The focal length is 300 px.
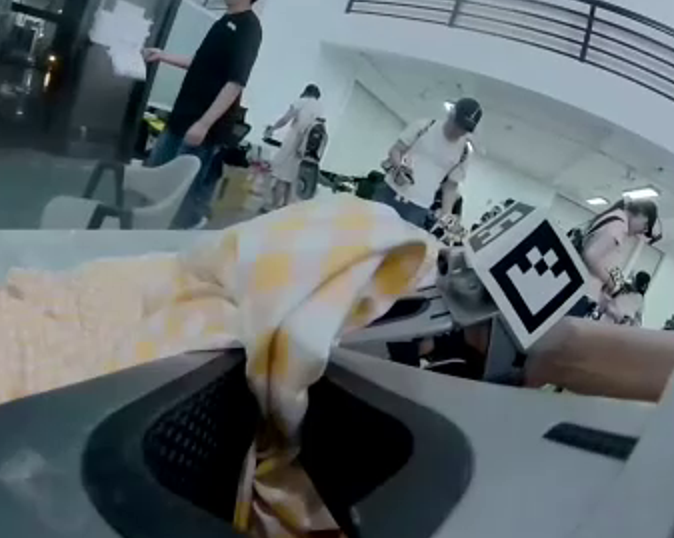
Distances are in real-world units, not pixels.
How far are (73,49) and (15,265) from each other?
277.4cm

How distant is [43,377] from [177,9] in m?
3.325

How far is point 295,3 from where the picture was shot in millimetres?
2629

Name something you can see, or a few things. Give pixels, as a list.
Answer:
- tablecloth (307, 269)

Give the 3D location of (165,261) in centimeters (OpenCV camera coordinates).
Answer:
(-27.7, -0.4, 44.4)

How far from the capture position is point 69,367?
247 millimetres

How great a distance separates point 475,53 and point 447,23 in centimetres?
52.7

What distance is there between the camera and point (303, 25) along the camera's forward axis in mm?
2900

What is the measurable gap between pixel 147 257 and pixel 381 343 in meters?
0.412

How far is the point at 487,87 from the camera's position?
9.874ft

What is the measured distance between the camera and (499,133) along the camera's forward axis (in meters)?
5.008

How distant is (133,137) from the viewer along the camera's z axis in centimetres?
242.1

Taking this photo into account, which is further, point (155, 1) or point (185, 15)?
point (185, 15)

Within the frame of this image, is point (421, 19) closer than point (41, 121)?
No

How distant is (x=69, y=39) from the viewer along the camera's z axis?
138.0 cm

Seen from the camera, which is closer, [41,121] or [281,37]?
[41,121]

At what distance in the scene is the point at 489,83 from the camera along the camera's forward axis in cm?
286.4

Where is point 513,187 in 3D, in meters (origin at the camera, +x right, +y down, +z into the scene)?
(3.602, -1.479, 5.803)
